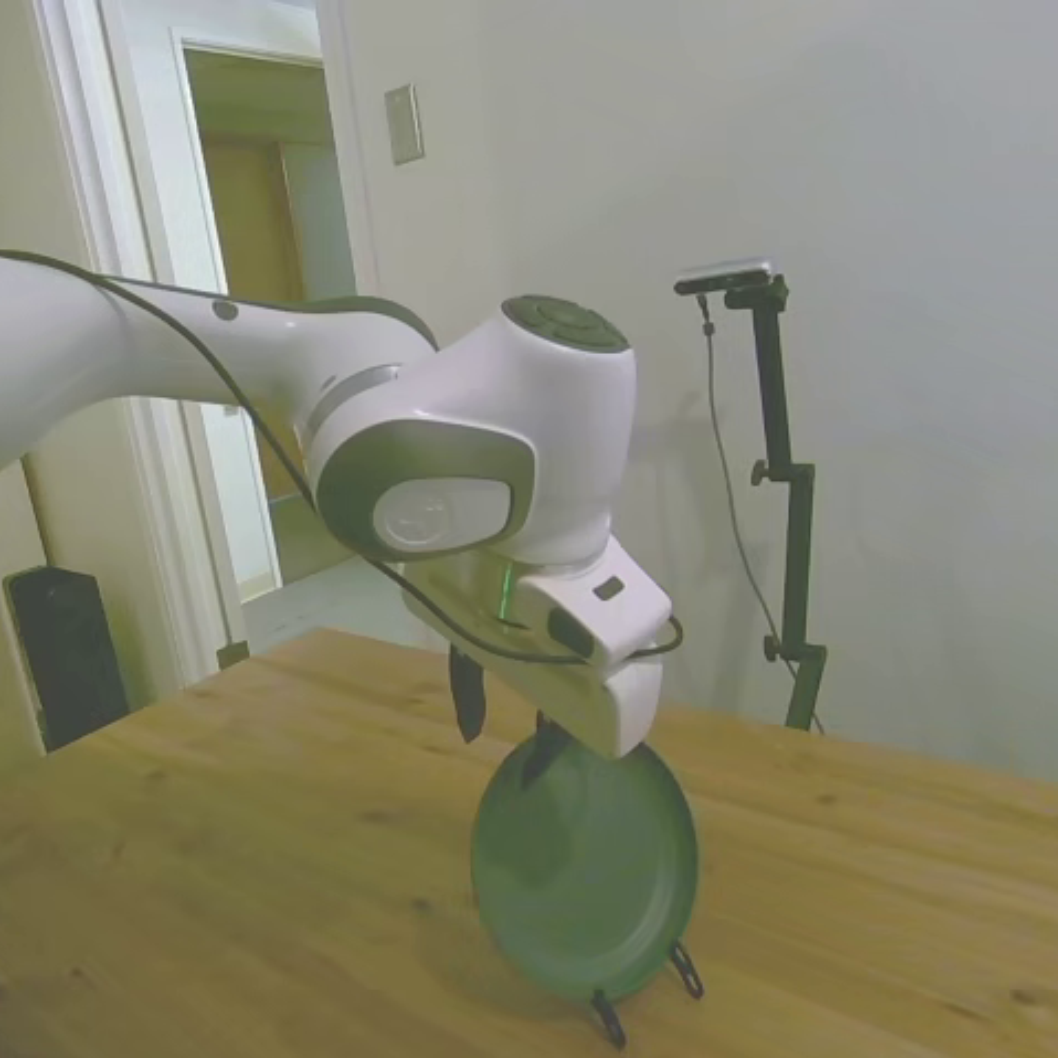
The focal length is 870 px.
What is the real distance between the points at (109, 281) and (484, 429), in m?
0.205
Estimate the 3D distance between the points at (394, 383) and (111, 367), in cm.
14.7
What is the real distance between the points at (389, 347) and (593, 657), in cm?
20.3
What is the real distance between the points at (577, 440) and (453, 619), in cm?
19.6
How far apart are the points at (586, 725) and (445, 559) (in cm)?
13.9
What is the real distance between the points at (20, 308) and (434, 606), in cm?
32.9
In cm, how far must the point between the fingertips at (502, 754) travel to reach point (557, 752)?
6.0
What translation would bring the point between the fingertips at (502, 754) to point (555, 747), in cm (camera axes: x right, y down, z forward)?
3.2, -2.0, -6.2
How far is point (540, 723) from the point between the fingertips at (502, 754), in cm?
8.1
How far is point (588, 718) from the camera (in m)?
0.530
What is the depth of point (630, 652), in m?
0.486
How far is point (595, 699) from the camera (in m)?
0.518
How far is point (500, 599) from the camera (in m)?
0.509
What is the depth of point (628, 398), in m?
0.445
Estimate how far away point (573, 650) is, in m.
0.494
